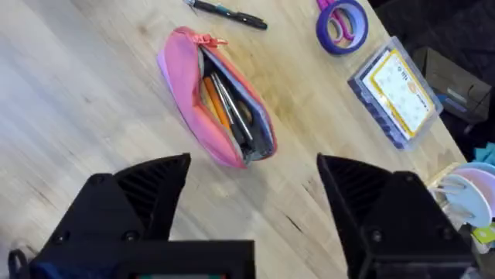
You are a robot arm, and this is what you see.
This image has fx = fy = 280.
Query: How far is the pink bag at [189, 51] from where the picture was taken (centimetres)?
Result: 36.7
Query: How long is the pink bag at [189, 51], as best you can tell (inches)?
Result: 8.8
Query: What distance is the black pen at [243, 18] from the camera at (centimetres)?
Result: 47.3
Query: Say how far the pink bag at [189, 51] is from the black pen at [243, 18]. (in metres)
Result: 0.153
